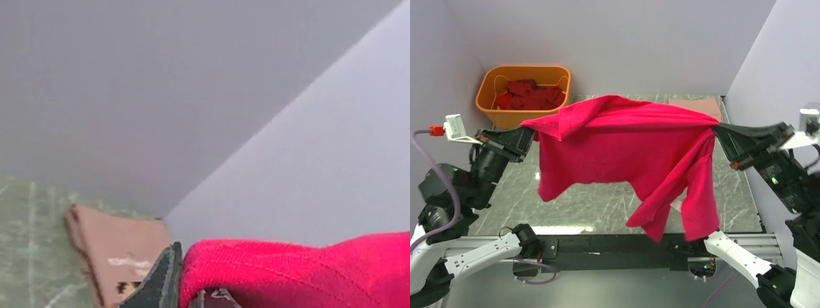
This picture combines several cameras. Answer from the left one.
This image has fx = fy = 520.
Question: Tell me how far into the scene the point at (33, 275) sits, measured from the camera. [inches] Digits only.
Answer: 30.8

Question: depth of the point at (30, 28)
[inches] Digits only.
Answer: 28.9

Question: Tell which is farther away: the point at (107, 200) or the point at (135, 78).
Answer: point at (107, 200)

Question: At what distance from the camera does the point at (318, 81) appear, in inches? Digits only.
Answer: 42.2

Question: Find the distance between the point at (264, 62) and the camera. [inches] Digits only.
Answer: 38.5

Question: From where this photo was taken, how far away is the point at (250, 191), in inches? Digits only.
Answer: 43.0

